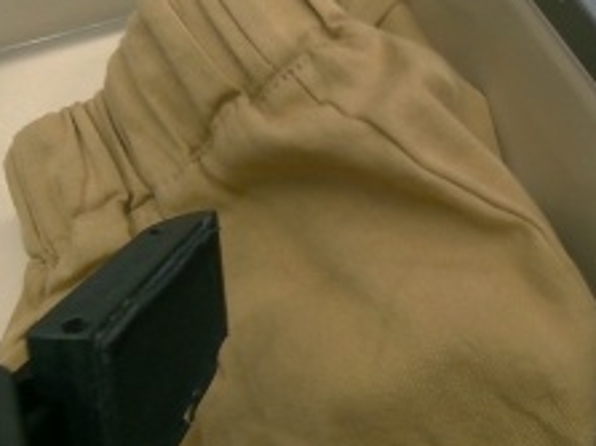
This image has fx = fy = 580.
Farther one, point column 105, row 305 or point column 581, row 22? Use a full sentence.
Of point column 105, row 305 and point column 581, row 22, the one with the larger depth is point column 581, row 22.
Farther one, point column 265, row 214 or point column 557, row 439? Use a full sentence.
Of point column 265, row 214 and point column 557, row 439, the one with the larger depth is point column 265, row 214.
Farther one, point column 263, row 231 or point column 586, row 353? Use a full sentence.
Of point column 263, row 231 and point column 586, row 353, the one with the larger depth is point column 263, row 231.
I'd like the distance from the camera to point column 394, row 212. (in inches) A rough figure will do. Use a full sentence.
Point column 394, row 212 lies at roughly 5 inches from the camera.
